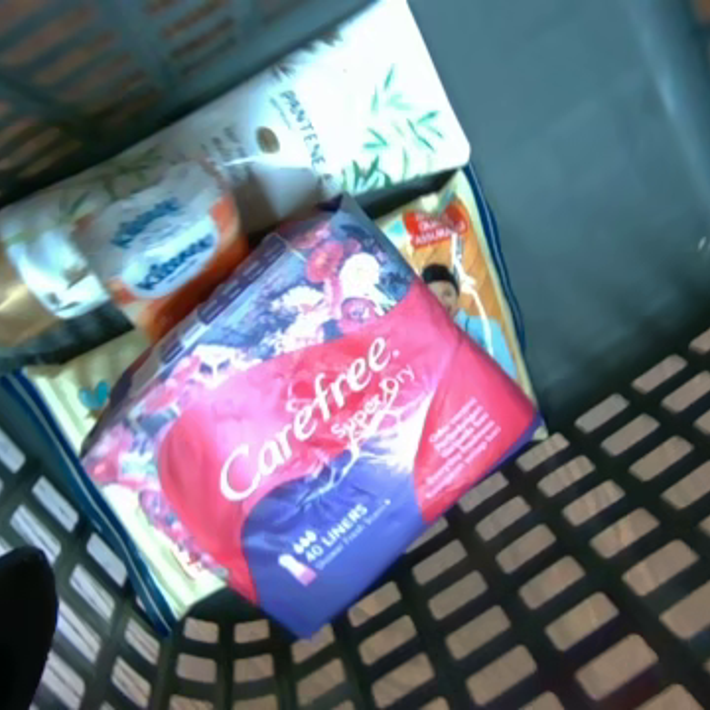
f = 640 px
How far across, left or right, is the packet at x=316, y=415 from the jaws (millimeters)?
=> 21 millimeters left
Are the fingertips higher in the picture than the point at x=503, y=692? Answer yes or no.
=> yes
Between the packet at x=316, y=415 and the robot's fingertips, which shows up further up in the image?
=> the packet at x=316, y=415
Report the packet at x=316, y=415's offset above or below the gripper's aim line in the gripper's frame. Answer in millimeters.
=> 44 millimeters down
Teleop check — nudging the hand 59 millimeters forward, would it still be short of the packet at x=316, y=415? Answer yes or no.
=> yes
